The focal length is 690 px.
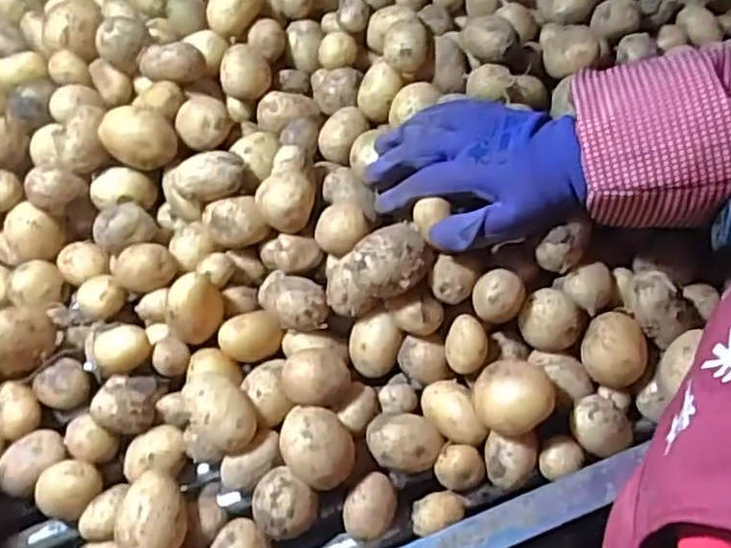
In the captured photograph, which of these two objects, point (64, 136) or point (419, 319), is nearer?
point (419, 319)

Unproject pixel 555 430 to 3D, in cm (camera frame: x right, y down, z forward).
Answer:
(13.2, 10.9, 47.6)

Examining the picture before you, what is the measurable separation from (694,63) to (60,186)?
487 millimetres

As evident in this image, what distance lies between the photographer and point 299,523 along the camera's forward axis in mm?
464

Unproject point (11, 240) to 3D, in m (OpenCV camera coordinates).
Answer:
(-0.305, -0.029, 0.595)

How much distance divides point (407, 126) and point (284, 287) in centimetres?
15.1

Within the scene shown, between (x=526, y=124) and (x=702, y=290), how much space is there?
0.18m

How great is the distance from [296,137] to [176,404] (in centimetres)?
24.4

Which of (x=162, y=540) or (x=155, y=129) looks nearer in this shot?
(x=162, y=540)

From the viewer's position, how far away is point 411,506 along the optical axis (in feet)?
1.60

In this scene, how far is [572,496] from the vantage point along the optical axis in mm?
433

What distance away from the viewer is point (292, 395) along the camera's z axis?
49.4 centimetres

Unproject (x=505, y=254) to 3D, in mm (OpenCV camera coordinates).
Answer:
(103, -15, 500)

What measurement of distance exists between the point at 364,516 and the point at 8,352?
11.49 inches

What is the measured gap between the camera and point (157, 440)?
50.4 cm

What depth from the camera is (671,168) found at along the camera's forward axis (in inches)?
16.43

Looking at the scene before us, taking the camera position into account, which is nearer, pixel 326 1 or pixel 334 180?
pixel 334 180

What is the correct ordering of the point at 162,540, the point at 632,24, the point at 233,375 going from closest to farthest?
the point at 162,540 → the point at 233,375 → the point at 632,24

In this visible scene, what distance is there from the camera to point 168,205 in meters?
0.60

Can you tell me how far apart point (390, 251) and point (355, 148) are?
4.43 inches

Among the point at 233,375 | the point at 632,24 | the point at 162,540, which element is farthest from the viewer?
the point at 632,24

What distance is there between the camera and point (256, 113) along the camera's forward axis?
0.63m

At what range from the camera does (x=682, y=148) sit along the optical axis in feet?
1.36
